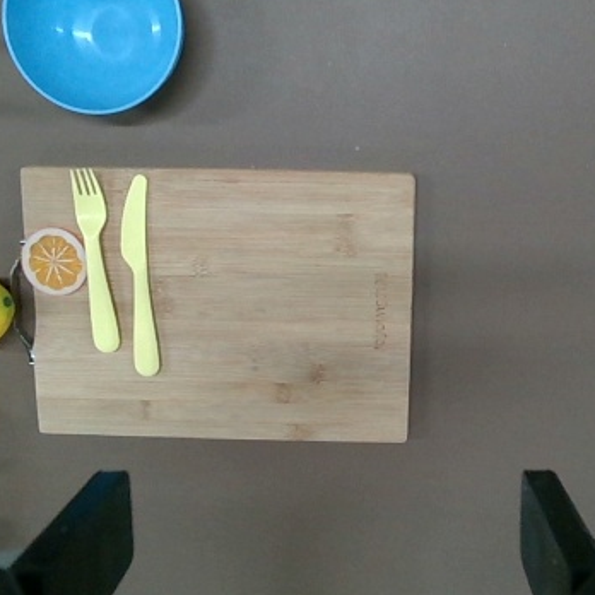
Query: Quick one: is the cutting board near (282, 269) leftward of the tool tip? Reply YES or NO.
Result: YES
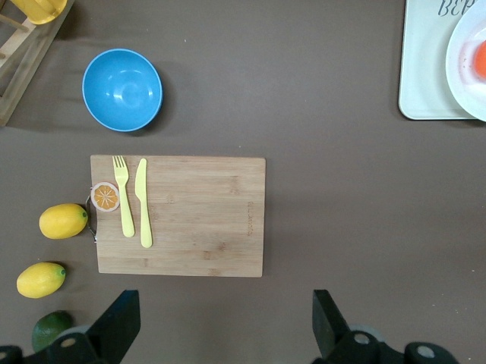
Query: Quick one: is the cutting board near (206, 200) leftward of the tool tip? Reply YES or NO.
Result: YES
